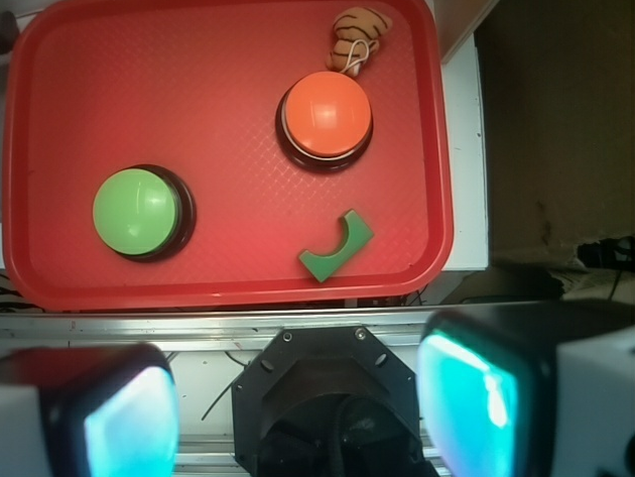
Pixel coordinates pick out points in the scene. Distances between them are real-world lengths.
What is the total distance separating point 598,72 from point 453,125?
12.1 cm

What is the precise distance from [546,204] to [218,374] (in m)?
0.34

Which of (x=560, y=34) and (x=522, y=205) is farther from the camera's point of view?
(x=522, y=205)

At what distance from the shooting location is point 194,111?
30.0 centimetres

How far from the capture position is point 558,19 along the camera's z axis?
262mm

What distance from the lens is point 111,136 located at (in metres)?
0.29

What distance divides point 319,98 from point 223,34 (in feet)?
0.40

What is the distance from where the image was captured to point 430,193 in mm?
313

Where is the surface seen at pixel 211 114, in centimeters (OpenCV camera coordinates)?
(-9.8, -11.5, 30.1)

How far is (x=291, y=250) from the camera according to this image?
0.30 m

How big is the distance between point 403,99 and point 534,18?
138 mm

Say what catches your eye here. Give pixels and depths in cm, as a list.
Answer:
- pale green domed button (138, 211): 26.2 cm
- green notched block (343, 256): 28.4 cm

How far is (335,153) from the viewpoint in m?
0.28

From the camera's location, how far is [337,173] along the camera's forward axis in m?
0.31

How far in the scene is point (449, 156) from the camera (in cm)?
31.9

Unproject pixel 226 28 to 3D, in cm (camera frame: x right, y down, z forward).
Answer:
(-8.5, -19.8, 30.3)
